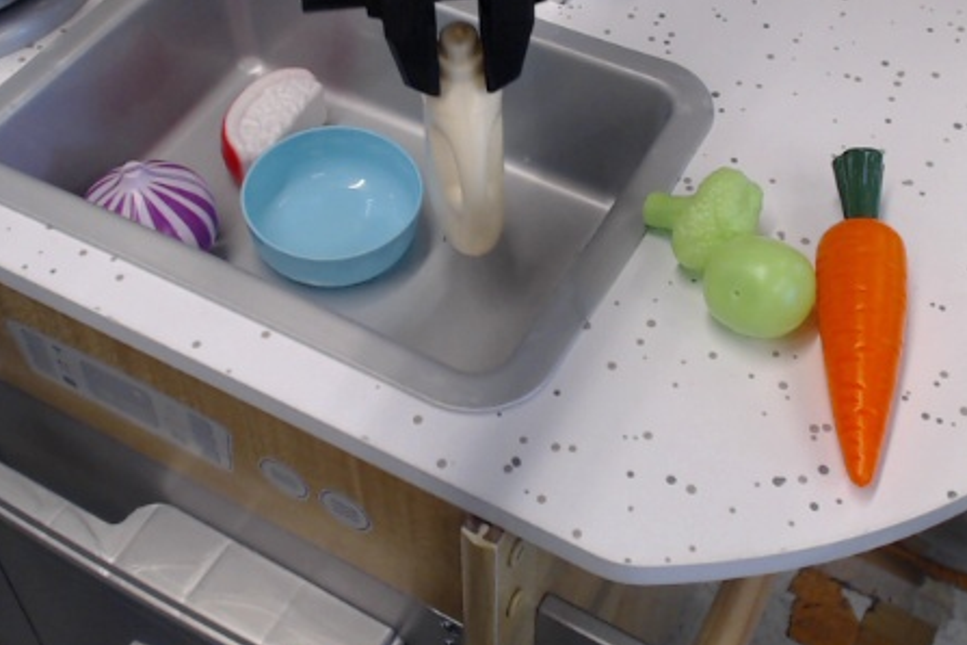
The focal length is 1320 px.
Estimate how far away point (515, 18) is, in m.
0.42
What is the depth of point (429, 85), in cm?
44.7
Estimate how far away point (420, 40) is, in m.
0.43
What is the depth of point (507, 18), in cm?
42.4
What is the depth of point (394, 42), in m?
0.43
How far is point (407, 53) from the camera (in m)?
0.43
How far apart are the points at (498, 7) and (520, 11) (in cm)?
0.8
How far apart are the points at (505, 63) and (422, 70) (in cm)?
2.8
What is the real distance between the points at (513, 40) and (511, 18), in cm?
1.1
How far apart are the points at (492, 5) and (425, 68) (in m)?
0.04
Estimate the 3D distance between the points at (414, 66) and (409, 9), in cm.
2.7
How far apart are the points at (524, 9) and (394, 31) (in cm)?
4.2
